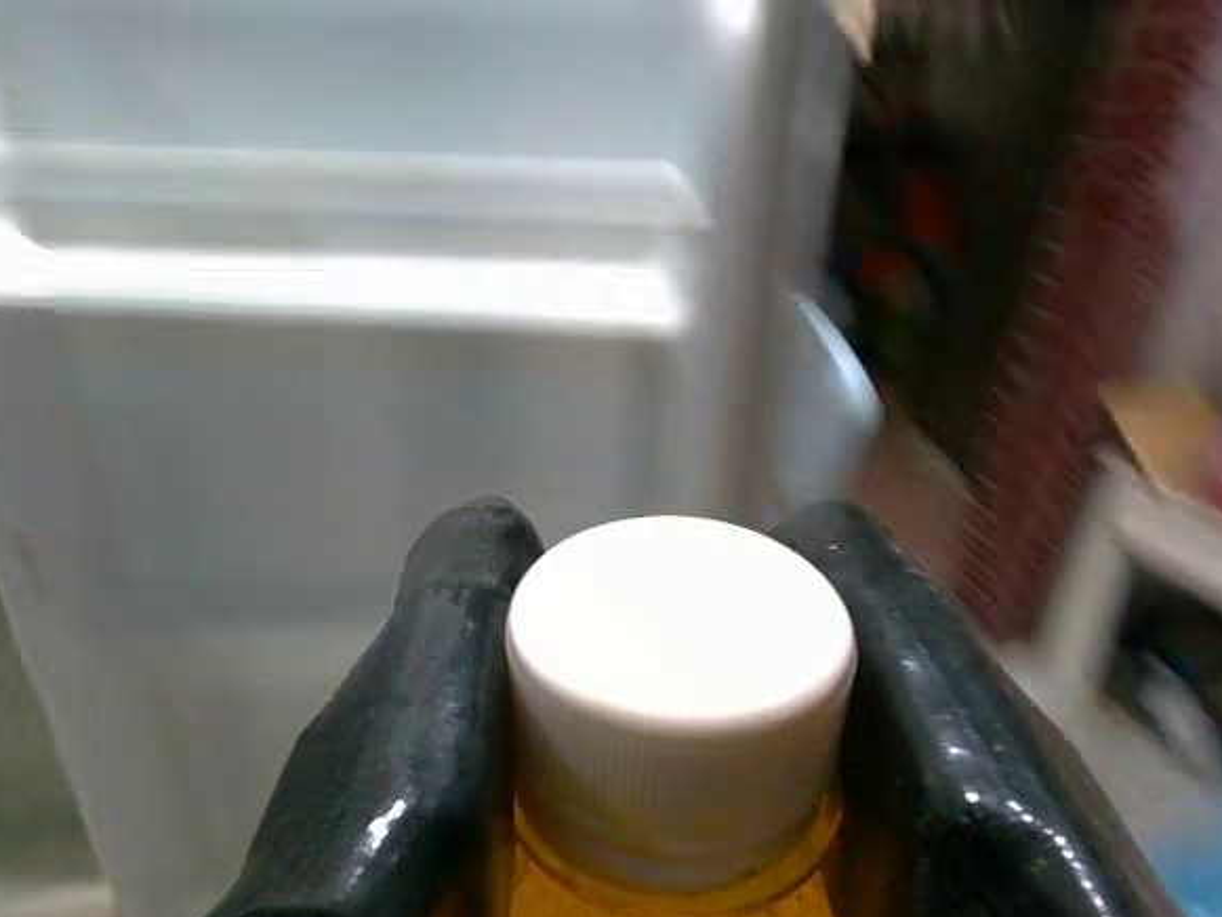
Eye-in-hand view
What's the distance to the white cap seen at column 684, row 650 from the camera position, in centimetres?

7 cm

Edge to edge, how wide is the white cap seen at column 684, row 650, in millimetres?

25 mm

